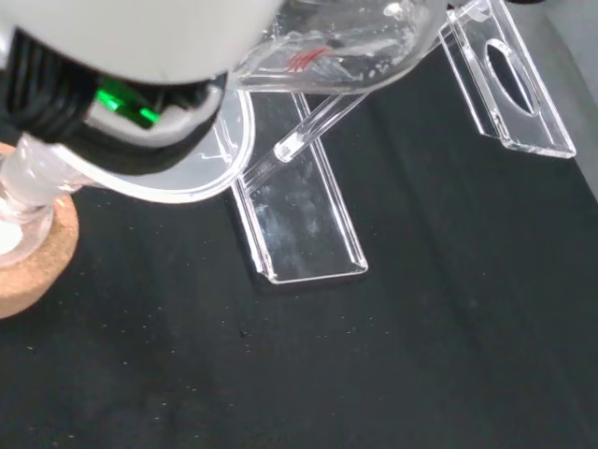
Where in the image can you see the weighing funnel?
[336, 46]

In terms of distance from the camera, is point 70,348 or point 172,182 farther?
point 70,348

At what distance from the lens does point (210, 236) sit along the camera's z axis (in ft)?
1.152

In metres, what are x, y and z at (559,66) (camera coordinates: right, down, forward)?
(0.415, -0.256, 0.929)

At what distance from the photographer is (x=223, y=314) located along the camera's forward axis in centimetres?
33.2

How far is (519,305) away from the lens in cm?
53.6

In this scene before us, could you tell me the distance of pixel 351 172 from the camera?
1.536 feet

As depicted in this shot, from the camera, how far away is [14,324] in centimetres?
26.2

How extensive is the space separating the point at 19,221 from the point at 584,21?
926 millimetres

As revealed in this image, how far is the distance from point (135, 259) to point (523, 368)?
350 millimetres

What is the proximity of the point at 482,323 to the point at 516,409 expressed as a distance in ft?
0.235

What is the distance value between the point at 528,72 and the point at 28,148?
0.816 feet

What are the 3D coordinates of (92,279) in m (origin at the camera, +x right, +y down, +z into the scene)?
(-0.106, 0.027, 0.293)

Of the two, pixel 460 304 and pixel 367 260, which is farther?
pixel 460 304

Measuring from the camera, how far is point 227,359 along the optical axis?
0.320m

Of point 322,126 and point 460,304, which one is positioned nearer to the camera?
point 322,126

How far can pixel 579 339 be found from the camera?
1.892 feet

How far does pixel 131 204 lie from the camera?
0.326 metres
